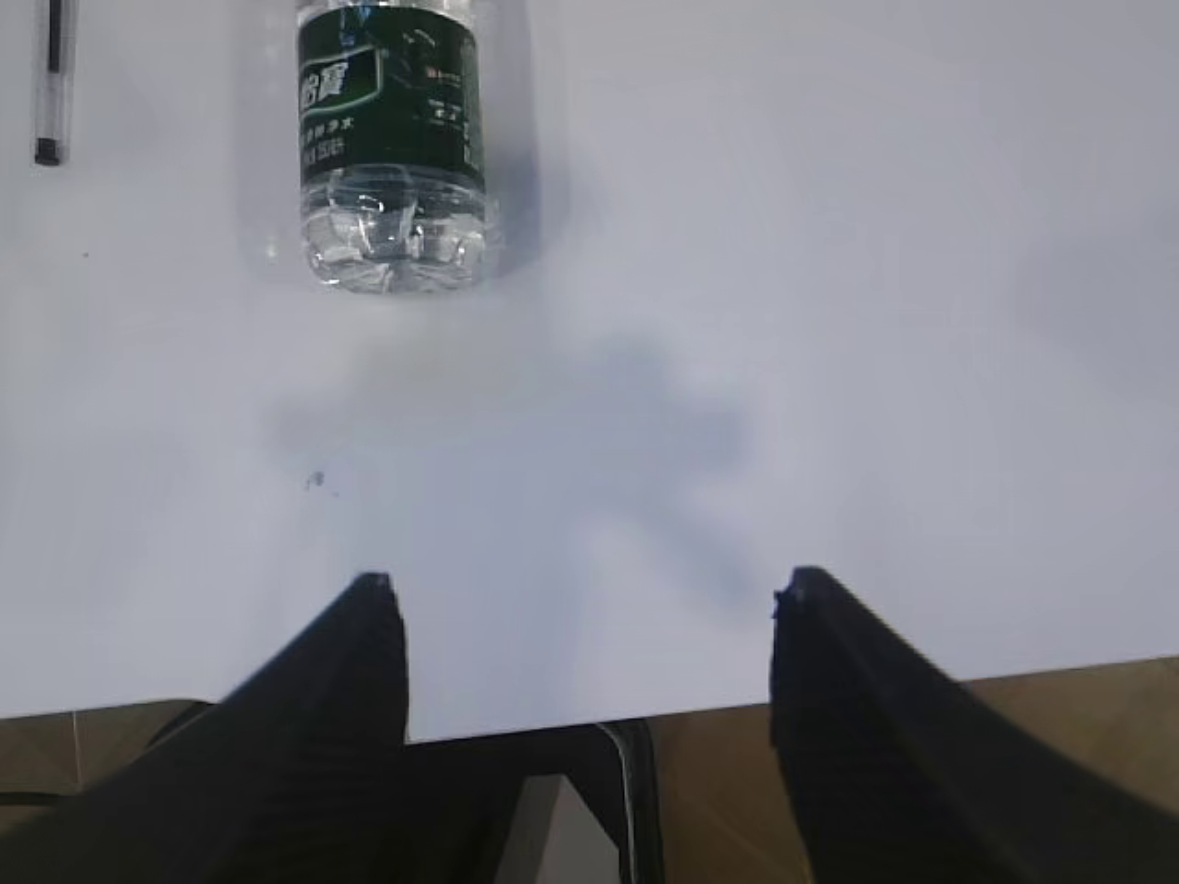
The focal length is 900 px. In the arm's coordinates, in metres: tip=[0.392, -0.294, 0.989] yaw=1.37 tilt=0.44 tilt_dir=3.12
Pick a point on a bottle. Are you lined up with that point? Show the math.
Bottle: at (398, 221)
Where the gripper would land: (621, 479)
Error right in the picture: about -0.068 m
Error up in the picture: about 0.084 m
Picture right, in the arm's axes = (cos(yaw), sin(yaw)) = (cos(1.37), sin(1.37)) = (0.199, 0.980)
Picture up, in the arm's axes = (-sin(yaw), cos(yaw)) = (-0.980, 0.199)
Move = error right * picture right + error up * picture up = -0.068 * (0.199, 0.980) + 0.084 * (-0.980, 0.199) = (-0.096, -0.050) m
New position = tip + move = (0.392, -0.294) + (-0.096, -0.050) = (0.296, -0.344) m
Distance to move = sqrt((-0.096)^2 + (-0.050)^2) = 0.108 m
Lined up (within 0.02 m)? 0.108 >= 0.02, so no
